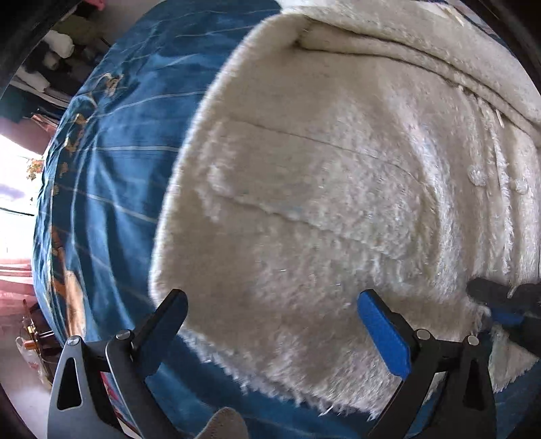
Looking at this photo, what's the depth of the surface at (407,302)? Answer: 0.102m
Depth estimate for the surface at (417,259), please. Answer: 0.100m
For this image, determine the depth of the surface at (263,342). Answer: 0.115m
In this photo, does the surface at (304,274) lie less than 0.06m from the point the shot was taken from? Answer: no
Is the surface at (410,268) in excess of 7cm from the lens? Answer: yes
